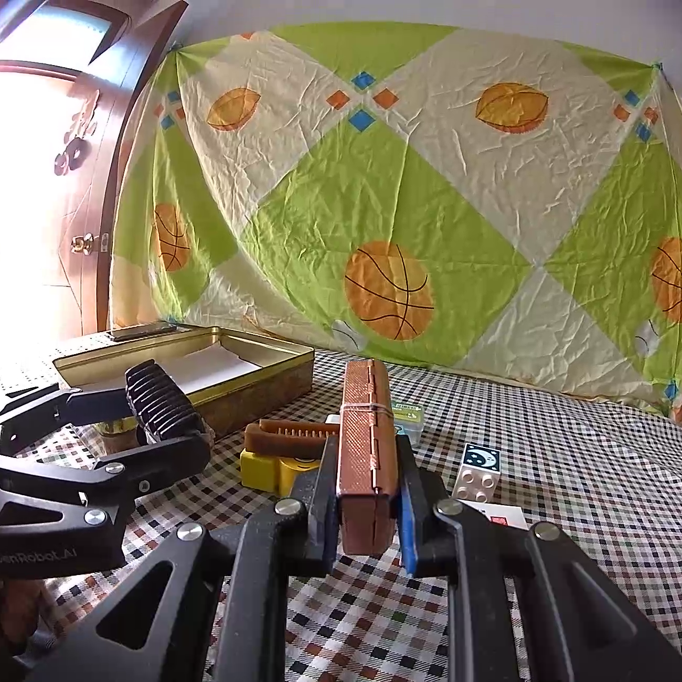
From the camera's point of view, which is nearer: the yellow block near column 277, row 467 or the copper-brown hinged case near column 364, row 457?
copper-brown hinged case
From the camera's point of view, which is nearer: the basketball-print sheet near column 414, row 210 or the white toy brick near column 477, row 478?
white toy brick
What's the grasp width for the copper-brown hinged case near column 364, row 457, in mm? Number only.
18
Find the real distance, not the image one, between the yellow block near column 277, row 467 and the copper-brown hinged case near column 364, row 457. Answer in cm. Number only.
12.9
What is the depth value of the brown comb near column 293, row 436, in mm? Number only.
204
